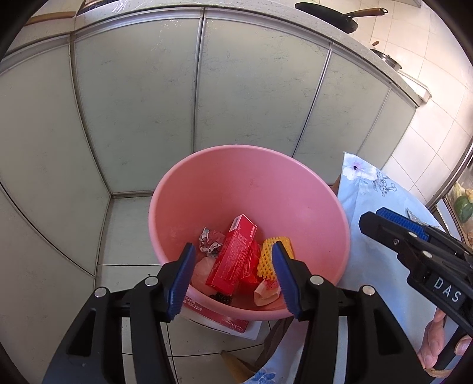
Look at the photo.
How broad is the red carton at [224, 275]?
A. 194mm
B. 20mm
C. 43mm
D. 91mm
C
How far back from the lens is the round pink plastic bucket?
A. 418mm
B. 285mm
B
